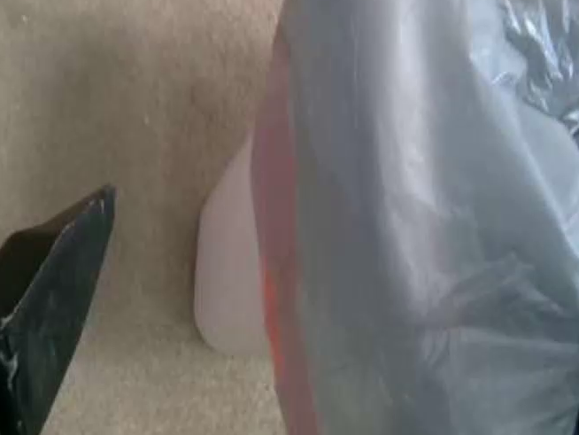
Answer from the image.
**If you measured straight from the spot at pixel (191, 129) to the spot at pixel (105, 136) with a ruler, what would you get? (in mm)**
Approximately 72mm

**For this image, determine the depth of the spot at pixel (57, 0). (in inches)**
Approximately 13.2in

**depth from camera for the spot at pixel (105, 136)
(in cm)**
Approximately 33.6cm

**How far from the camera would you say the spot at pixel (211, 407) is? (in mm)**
Approximately 339mm

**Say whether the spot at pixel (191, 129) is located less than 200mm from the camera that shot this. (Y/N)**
N

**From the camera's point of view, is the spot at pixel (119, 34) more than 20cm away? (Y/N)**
Y

